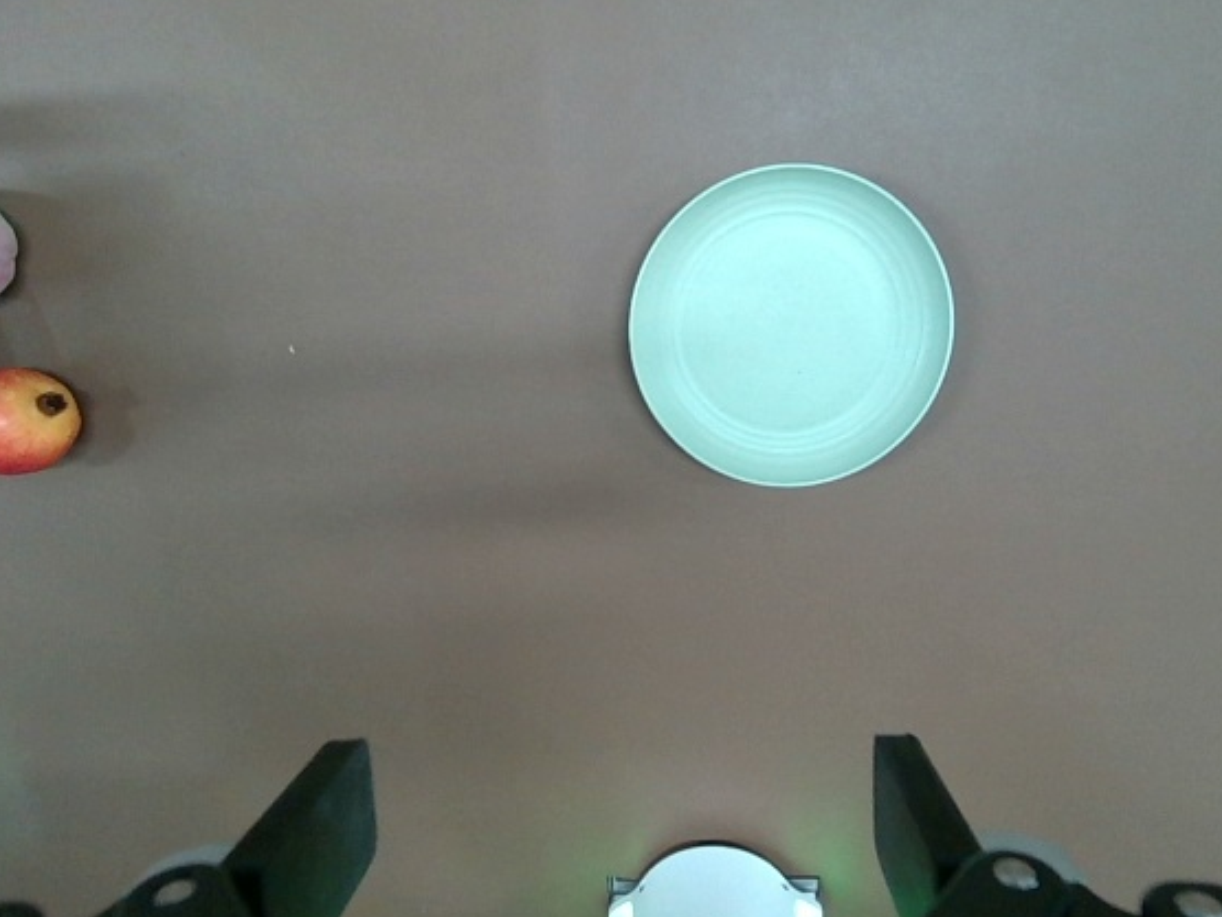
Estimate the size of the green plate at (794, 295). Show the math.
Real size ≈ 22.5 cm
Opposite edges: (629, 325), (952, 325)
Size in pixels = 952 - 629 = 323 px
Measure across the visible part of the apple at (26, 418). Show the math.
Real size ≈ 7.3 cm
Opposite edges: (26, 370), (26, 471)
Size in pixels = 471 - 370 = 101 px
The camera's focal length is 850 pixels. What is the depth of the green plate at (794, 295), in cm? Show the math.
Depth = focal length × real size / size in pixels = 850 × 22.5 / 323 = 59.2 cm
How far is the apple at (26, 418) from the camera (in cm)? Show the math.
Depth = focal length × real size / size in pixels = 850 × 7.3 / 101 = 61.4 cm
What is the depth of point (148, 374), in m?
0.641
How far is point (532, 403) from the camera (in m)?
0.635
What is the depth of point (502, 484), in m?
0.653
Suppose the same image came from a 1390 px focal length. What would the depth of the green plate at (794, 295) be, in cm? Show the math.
Depth = focal length × real size / size in pixels = 1390 × 22.5 / 323 = 96.8 cm
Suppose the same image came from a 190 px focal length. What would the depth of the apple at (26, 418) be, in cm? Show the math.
Depth = focal length × real size / size in pixels = 190 × 7.3 / 101 = 13.7 cm
